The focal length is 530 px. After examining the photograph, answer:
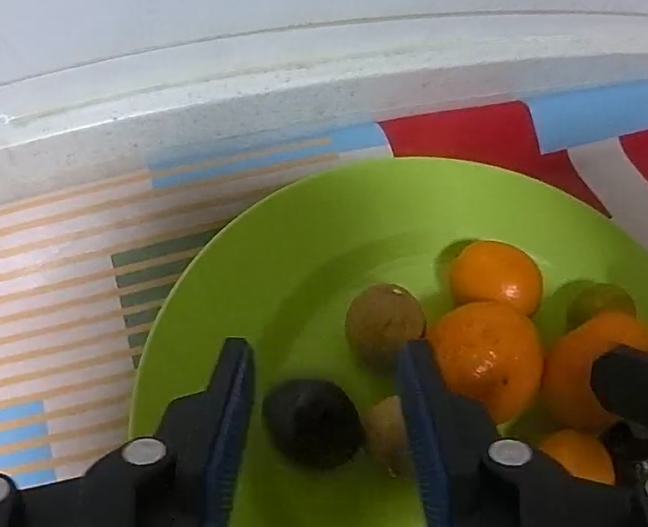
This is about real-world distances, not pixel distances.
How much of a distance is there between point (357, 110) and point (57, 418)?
6.88 inches

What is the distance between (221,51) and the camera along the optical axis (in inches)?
7.67

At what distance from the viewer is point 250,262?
183mm

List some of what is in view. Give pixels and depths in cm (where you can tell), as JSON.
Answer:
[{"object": "dark round fruit", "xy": [310, 421]}, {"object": "lime green plate", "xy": [247, 291], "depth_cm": 17.8}]

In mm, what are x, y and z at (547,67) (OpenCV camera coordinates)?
(120, -102, 249)

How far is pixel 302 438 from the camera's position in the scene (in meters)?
0.148

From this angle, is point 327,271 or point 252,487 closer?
point 252,487

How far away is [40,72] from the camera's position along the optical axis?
0.559 feet

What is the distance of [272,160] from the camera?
21.6 cm

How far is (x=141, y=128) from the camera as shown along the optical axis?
194 mm

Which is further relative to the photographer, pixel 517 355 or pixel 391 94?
pixel 391 94

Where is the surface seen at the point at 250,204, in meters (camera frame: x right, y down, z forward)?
(-0.029, -0.023, 0.208)

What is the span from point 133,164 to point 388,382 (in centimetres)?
13.0

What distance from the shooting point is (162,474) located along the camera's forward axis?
0.072 metres

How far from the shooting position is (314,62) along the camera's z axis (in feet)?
0.693

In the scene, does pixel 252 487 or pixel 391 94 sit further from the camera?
pixel 391 94

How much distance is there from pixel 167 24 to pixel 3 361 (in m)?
0.140

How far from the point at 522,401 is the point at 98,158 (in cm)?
17.9
